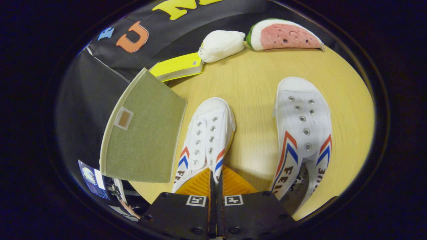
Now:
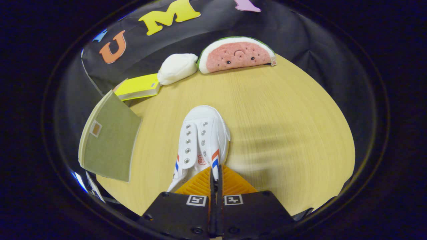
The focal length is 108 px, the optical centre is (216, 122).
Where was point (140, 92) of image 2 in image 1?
[179, 71]
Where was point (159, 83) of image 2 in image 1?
[201, 61]
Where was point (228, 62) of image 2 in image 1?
[285, 40]
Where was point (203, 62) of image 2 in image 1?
[257, 38]
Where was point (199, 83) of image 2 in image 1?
[256, 60]
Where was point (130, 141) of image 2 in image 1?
[172, 129]
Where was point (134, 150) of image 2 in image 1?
[178, 139]
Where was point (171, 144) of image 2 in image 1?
[239, 131]
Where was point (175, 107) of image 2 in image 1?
[233, 85]
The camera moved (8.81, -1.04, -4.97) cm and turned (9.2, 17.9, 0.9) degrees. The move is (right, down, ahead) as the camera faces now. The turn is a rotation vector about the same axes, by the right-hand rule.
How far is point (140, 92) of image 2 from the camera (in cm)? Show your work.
In image 1: (179, 71)
Lens distortion: too large to triangulate
Estimated depth ≈ 35.5 cm
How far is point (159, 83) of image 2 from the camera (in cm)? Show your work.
In image 1: (201, 61)
Lens distortion: too large to triangulate
Estimated depth ≈ 40.3 cm
